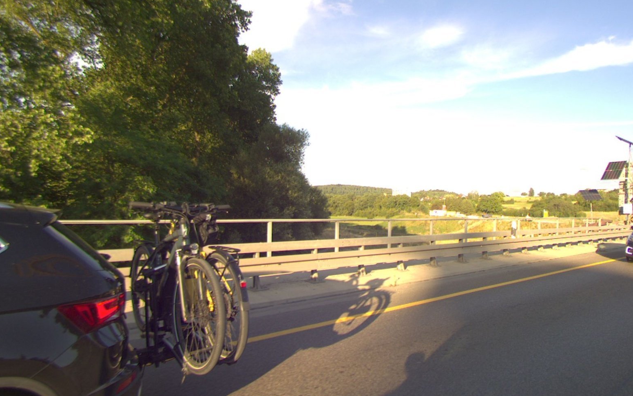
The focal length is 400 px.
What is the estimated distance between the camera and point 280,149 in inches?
1580

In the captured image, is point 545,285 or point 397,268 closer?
point 545,285

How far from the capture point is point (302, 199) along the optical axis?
40.5 m

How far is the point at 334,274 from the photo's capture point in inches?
344

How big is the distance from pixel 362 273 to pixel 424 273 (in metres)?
1.57

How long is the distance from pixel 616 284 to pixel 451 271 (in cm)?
342

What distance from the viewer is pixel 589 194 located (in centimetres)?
2789

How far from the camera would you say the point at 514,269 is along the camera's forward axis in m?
10.5

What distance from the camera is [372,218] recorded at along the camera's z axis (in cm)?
1111

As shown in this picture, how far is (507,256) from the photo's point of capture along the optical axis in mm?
12666

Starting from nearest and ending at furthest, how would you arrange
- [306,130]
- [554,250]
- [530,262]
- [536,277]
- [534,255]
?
[536,277] < [530,262] < [534,255] < [554,250] < [306,130]

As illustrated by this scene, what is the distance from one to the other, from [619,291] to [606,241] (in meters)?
13.6

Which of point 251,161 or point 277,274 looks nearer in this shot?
point 277,274

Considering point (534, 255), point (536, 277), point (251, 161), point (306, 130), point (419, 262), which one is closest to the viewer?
point (536, 277)

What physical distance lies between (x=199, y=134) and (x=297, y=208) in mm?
19201

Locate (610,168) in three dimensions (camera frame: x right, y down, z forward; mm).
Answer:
(19423, -1875, 25816)

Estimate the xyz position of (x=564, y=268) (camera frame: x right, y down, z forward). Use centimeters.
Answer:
(673, 184, 1060)

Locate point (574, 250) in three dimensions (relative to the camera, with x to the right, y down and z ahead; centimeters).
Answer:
(988, 191, 1495)

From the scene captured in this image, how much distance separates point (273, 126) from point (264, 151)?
2.57 meters

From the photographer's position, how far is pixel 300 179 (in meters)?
39.0

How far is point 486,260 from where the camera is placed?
11636 millimetres

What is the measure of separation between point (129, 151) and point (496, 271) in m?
18.4

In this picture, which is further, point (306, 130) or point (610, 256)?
point (306, 130)
